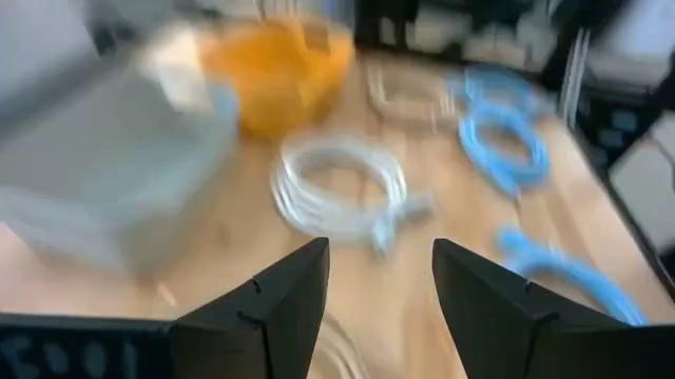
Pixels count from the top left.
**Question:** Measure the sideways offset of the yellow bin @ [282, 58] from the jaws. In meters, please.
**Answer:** Left: 0.083 m.

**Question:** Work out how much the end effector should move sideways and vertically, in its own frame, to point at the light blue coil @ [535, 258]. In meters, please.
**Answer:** Right: 0.151 m / down: 0.092 m.

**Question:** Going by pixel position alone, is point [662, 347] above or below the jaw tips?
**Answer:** Below.

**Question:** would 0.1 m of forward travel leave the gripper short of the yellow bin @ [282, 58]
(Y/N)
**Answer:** Y.

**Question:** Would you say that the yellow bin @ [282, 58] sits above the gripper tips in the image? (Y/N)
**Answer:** Y.

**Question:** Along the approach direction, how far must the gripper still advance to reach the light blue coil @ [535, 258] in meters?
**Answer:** Approximately 0.151 m.

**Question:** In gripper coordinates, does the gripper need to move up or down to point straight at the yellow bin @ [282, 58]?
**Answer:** Up.

